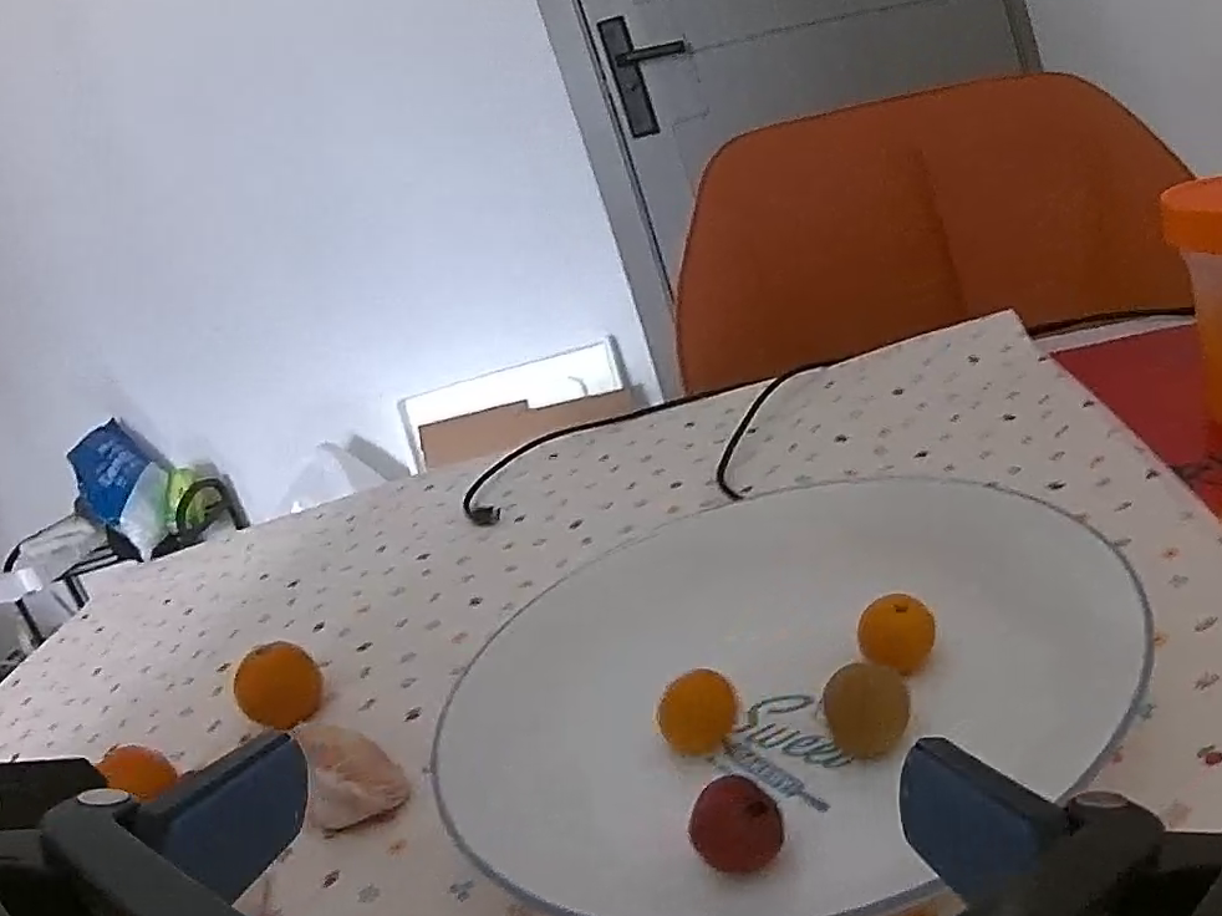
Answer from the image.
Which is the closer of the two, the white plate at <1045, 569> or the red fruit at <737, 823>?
red fruit
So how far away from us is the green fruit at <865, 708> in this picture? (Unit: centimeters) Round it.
25
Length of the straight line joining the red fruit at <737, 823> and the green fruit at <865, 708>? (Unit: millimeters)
54
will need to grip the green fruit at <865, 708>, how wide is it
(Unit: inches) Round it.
1
